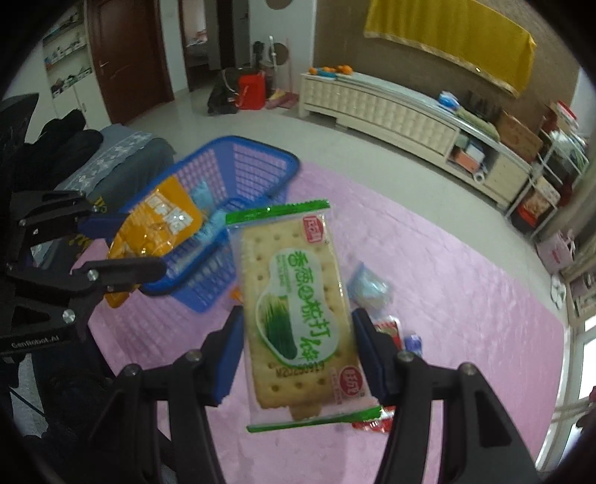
How long would a straight line from the spot at pixel [257, 336] to the green-trimmed cracker pack located at [298, 309] be, in mm? Tell me briefly. -> approx 26 mm
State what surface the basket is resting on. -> The basket is on a table with a pink surface.
Tell me the distance from the viewpoint to the spot at pixel [244, 194]. In mm, please. Tell me briefly. -> Roughly 415 mm.
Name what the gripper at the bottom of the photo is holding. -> A green-trimmed pack of crackers
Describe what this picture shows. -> Black robotic grippers handle packaged snacks over a pink table with a blue plastic basket and a few other small packages, in a room with a long cabinet along the far wall.
